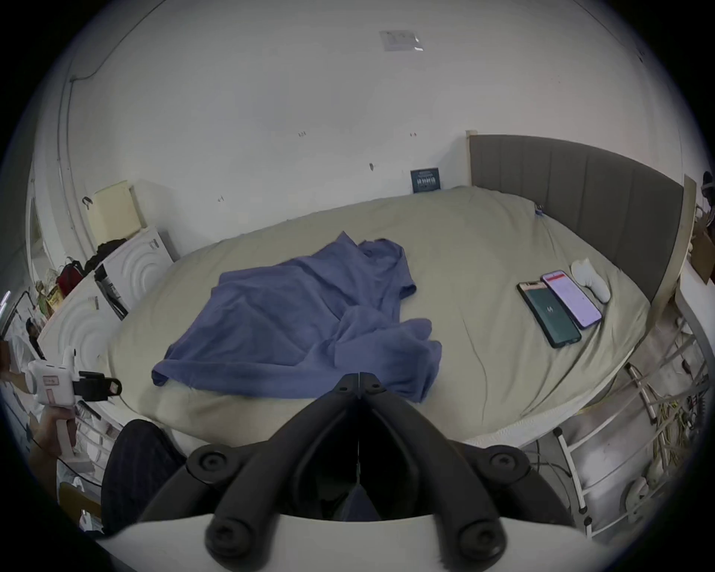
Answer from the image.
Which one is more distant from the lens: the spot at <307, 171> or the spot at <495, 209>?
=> the spot at <307, 171>
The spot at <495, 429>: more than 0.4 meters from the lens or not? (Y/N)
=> N
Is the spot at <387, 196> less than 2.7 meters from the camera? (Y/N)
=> Y
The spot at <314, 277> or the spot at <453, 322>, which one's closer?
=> the spot at <453, 322>
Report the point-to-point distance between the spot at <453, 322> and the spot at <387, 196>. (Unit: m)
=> 1.040 meters
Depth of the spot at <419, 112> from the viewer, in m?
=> 0.892 meters
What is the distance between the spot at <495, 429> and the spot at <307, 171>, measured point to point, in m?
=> 1.308 meters
